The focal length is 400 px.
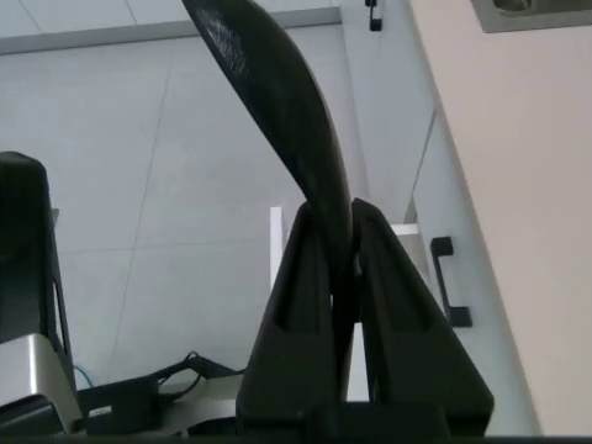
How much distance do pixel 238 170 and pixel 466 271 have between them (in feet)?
3.305

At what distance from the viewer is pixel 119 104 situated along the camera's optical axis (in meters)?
1.580

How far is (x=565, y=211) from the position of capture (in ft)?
1.015

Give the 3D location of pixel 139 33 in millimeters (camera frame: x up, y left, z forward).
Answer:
(785, 652, 1687)

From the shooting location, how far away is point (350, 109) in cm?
139.1

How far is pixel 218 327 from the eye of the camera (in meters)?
1.076

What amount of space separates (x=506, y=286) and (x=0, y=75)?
2.243 m

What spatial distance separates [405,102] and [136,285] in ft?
3.044

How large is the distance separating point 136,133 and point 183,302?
2.313ft

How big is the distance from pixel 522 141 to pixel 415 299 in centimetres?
32.7

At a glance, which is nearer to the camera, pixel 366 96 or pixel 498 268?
pixel 498 268

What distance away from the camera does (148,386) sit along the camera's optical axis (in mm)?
766

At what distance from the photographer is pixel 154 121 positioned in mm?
1494

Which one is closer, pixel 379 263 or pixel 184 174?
pixel 379 263

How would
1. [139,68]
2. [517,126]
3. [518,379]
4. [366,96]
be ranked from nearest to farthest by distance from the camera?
[518,379] → [517,126] → [366,96] → [139,68]

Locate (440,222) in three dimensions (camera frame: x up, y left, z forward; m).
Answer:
(-0.001, -0.175, 0.479)

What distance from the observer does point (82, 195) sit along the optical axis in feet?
4.554

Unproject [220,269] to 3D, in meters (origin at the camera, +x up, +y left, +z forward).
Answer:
(-0.138, 0.218, 1.156)

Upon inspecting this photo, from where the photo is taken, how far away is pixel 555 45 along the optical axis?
0.405 m

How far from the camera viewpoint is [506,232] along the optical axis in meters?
0.305

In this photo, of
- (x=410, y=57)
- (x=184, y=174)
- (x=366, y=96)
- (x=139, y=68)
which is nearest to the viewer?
(x=410, y=57)

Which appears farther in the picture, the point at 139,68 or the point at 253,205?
the point at 139,68

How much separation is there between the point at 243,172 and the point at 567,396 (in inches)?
45.16
